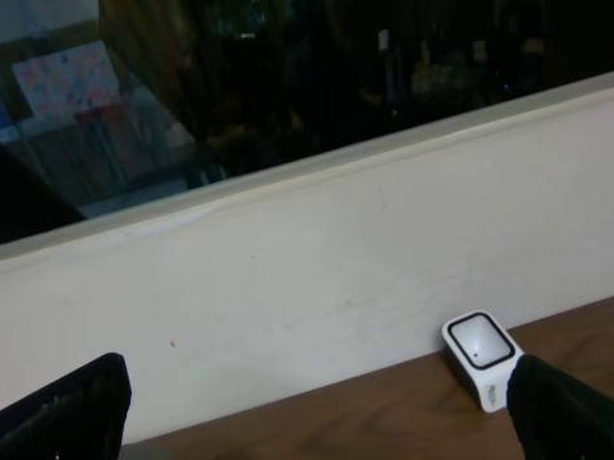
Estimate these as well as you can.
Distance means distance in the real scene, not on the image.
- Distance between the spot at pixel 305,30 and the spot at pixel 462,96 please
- 245mm
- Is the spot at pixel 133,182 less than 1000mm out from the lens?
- yes
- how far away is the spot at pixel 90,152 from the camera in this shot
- 544mm
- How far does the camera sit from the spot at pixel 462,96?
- 595mm
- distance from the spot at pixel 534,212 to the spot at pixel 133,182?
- 588mm
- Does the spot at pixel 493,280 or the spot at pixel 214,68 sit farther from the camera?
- the spot at pixel 493,280
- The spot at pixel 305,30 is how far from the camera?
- 528mm
